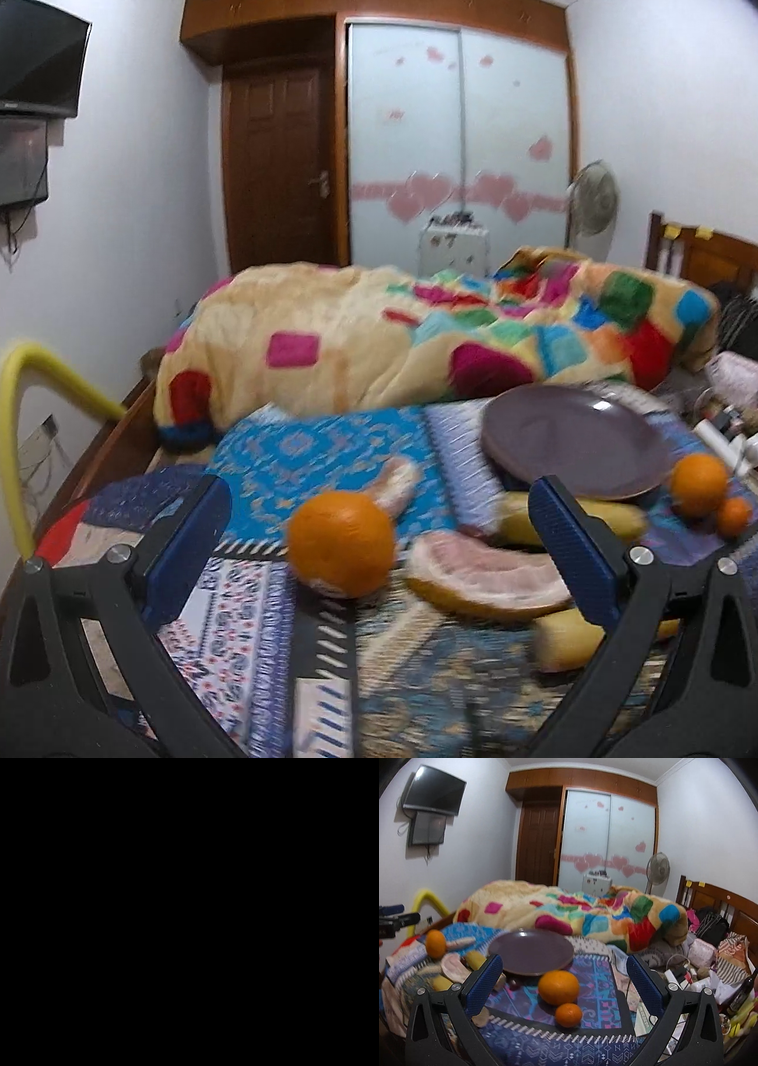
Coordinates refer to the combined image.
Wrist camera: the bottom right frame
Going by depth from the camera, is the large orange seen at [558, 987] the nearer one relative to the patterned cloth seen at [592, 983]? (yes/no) yes
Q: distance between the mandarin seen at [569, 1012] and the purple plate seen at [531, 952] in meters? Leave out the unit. 0.190
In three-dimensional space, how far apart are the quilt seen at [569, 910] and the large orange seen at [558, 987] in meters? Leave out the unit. 0.608
